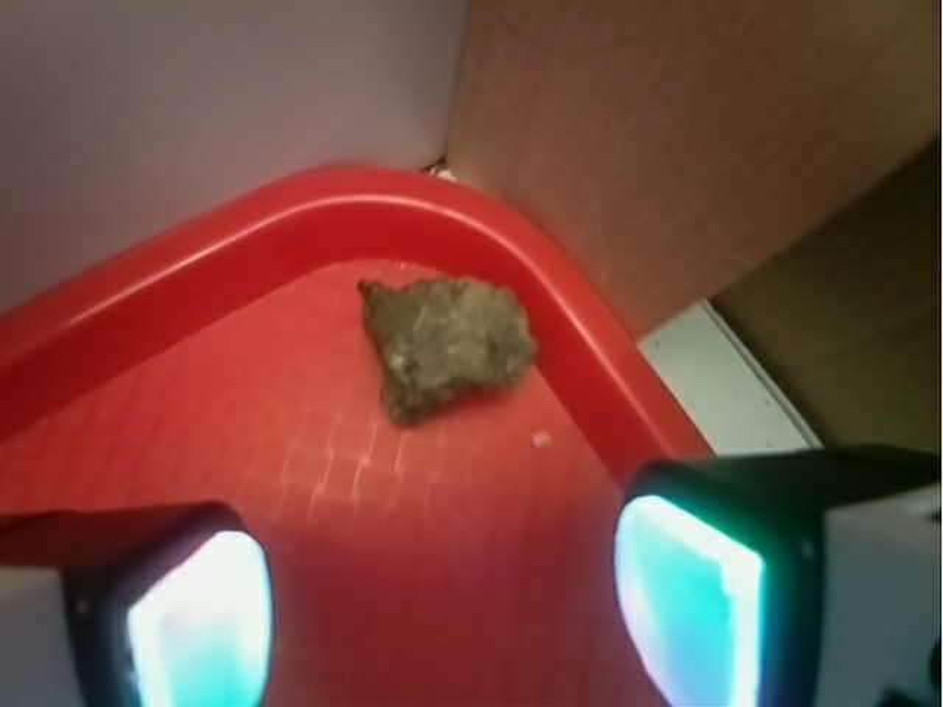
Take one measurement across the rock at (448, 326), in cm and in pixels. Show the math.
Real span ≈ 2.5 cm
Opposite edges: (436, 278), (465, 393)
Apparent span = √((465 − 436)² + (393 − 278)²) = 119 px
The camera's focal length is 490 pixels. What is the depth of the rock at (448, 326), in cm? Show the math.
Depth = focal length × real span / apparent span = 490 × 2.5 / 119 = 10.3 cm
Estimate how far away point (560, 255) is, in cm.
11.7
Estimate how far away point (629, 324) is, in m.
0.110
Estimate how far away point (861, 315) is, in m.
0.106
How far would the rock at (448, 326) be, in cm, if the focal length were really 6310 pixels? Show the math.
Depth = focal length × real span / apparent span = 6310 × 2.5 / 119 = 132.6 cm
